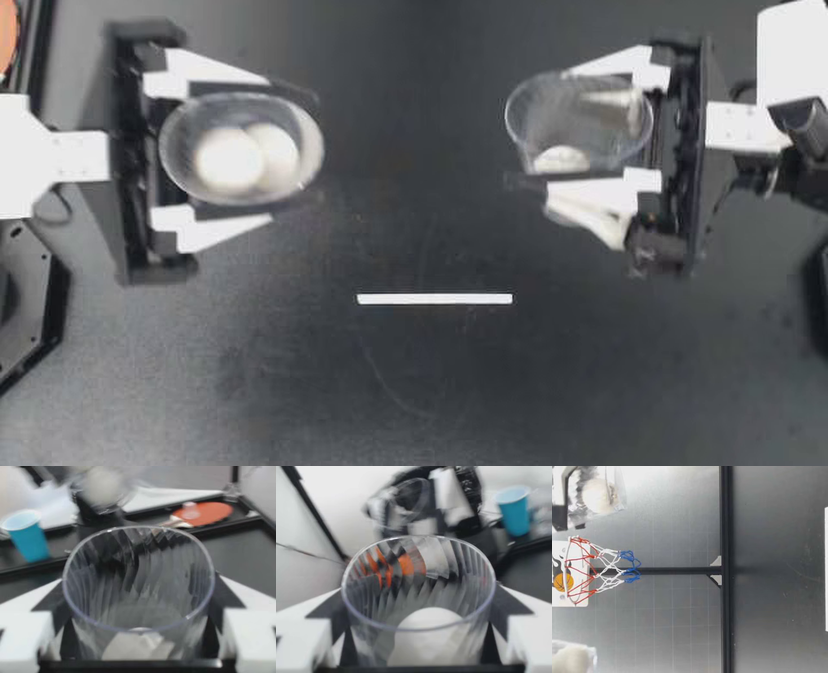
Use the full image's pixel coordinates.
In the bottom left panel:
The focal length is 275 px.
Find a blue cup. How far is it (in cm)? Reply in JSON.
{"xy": [28, 534], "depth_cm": 65.7}
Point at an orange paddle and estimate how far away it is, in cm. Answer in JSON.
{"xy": [201, 513], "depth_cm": 79.3}
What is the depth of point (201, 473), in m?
0.91
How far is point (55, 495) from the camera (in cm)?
99.6
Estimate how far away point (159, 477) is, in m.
0.97
